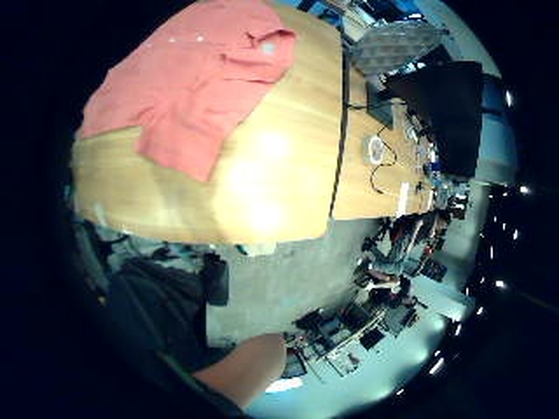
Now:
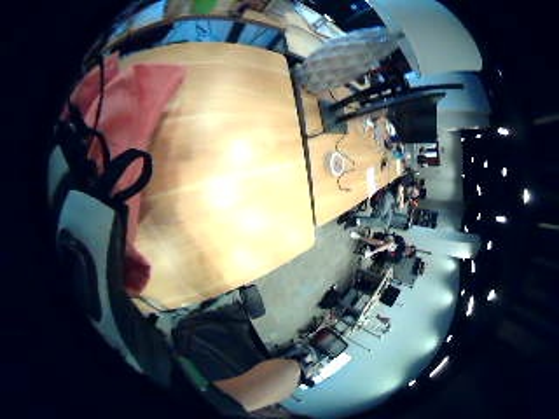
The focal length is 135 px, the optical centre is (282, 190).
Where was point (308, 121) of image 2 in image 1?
[352, 93]
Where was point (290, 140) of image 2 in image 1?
[331, 92]
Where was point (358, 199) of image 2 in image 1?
[384, 211]
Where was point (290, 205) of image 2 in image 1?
[311, 158]
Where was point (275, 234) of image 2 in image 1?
[279, 184]
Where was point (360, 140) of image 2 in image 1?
[402, 144]
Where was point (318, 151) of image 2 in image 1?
[357, 127]
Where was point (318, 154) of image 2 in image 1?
[357, 131]
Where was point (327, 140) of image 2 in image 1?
[368, 123]
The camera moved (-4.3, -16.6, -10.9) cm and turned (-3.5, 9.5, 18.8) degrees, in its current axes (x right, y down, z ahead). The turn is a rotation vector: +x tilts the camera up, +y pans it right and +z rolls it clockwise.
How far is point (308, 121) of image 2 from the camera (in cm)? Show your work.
In image 1: (352, 93)
Lens distortion: too large to triangulate
Depth ≈ 51.7 cm
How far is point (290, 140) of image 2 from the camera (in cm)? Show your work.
In image 1: (331, 92)
Lens distortion: too large to triangulate
Depth ≈ 42.7 cm
